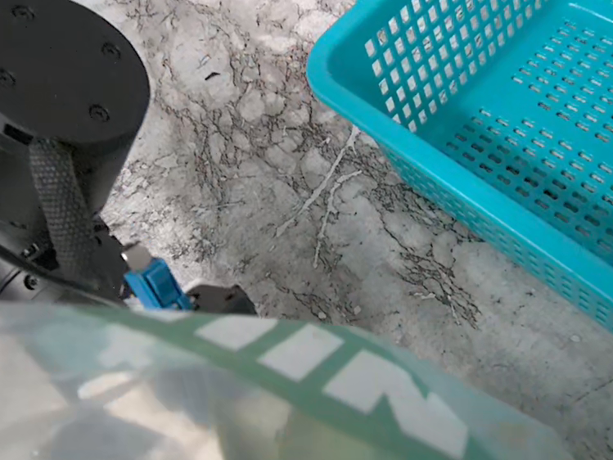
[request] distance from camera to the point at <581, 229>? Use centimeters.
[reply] Roughly 34.3 centimeters from the viewpoint.
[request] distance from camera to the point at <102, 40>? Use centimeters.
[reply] Roughly 21.7 centimeters from the viewpoint.
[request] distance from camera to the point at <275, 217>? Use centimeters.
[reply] Roughly 42.0 centimeters from the viewpoint.
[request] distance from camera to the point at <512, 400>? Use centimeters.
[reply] Roughly 30.3 centimeters from the viewpoint.
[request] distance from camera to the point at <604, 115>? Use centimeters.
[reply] Roughly 37.8 centimeters from the viewpoint.
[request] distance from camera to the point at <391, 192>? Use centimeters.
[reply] Roughly 40.1 centimeters from the viewpoint.
